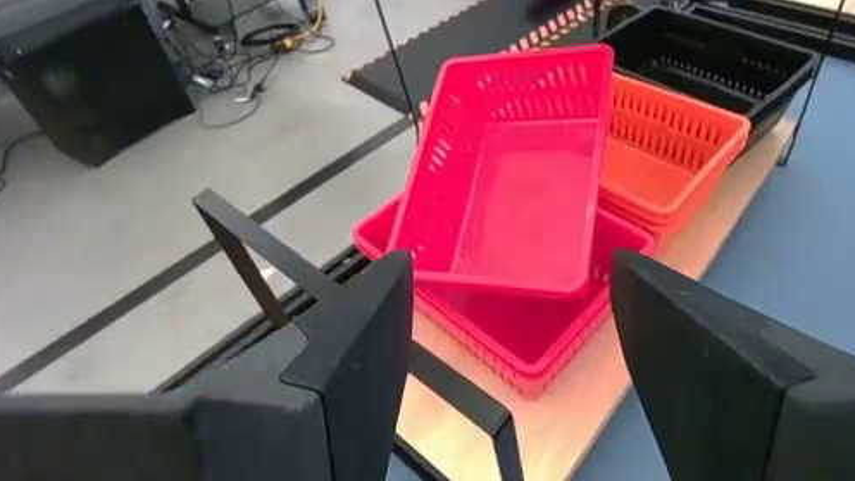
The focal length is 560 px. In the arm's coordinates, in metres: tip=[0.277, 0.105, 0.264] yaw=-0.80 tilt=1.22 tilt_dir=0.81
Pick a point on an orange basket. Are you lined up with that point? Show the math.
Orange basket: pixel (676, 142)
Spot straight below the gripper: below the picture
Gap right in the picture ≈ 0.132 m
Gap up in the picture ≈ 0.265 m
Picture right, in the arm's axes = (cos(yaw), sin(yaw)) = (cos(-0.80), sin(-0.80)) = (0.697, -0.717)
Picture up, in the arm's axes = (-sin(yaw), cos(yaw)) = (0.717, 0.697)
Move = gap right * picture right + gap up * picture up = 0.132 * (0.697, -0.717) + 0.265 * (0.717, 0.697) = (0.282, 0.090) m
Goal = tip + move = (0.277, 0.105) + (0.282, 0.090) = (0.559, 0.195) m
Length of the move = sqrt(0.282^2 + 0.090^2) = 0.296 m
Lined up (within 0.02 m)? 0.296 >= 0.02, so no
